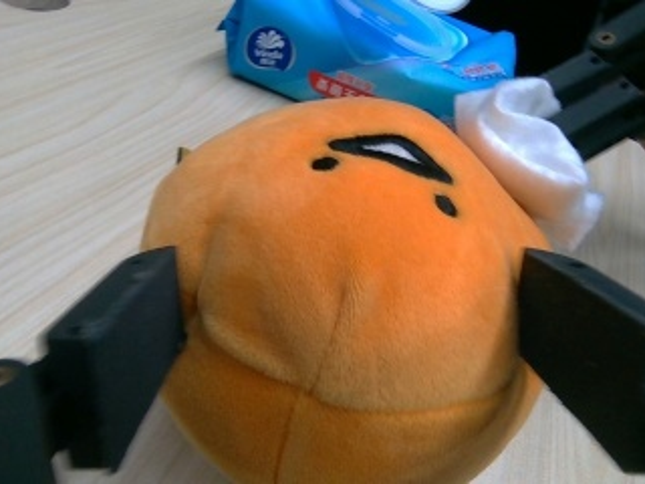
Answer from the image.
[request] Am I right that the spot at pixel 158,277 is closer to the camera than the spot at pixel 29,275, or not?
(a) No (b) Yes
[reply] b
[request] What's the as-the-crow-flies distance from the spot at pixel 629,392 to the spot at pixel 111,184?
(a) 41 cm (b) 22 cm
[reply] b
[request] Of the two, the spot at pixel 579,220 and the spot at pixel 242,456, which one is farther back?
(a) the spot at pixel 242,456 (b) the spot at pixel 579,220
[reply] b
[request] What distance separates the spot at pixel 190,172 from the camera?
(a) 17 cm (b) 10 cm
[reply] b
